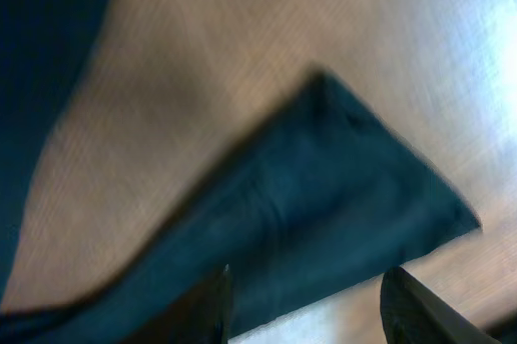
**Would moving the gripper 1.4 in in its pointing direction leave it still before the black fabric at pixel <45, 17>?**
Yes.

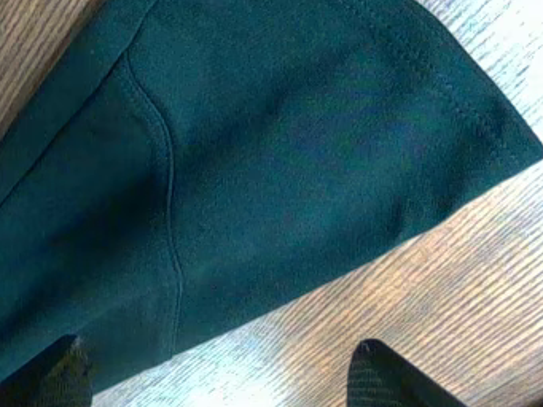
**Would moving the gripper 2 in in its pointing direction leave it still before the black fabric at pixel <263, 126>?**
Yes.

